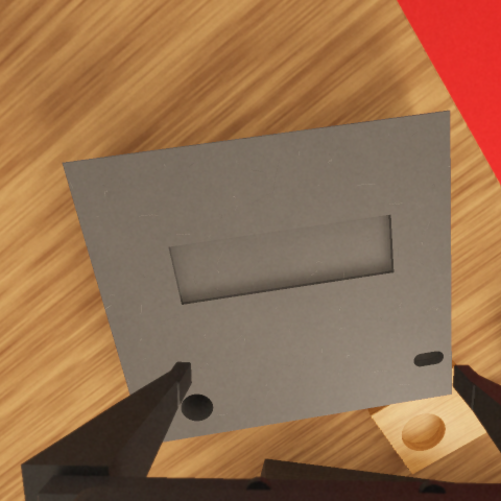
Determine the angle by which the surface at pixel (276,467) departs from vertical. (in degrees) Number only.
0
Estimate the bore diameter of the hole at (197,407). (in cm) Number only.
1.9
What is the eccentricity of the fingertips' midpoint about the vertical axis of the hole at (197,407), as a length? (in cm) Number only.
9.4
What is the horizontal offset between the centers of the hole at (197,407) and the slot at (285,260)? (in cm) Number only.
10.7
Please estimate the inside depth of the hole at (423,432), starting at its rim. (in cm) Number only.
0.9
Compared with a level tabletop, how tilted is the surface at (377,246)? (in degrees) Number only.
0
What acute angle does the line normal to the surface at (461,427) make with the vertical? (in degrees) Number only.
0
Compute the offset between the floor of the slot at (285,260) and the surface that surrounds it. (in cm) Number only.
0.3
